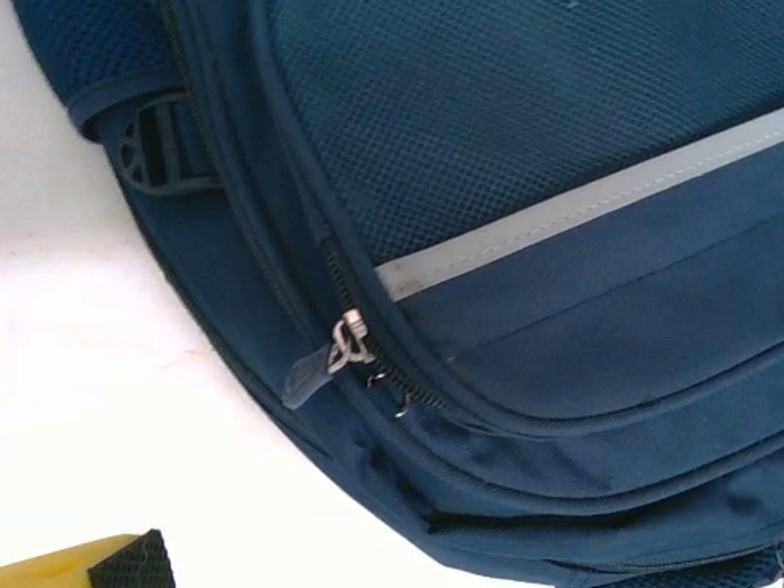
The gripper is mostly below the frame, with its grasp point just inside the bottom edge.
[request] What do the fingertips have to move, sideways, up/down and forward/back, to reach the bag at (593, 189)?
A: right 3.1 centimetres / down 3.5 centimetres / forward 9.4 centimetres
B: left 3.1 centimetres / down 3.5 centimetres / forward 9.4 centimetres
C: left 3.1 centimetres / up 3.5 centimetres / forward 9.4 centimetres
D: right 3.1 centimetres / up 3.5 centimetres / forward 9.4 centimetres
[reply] D: right 3.1 centimetres / up 3.5 centimetres / forward 9.4 centimetres
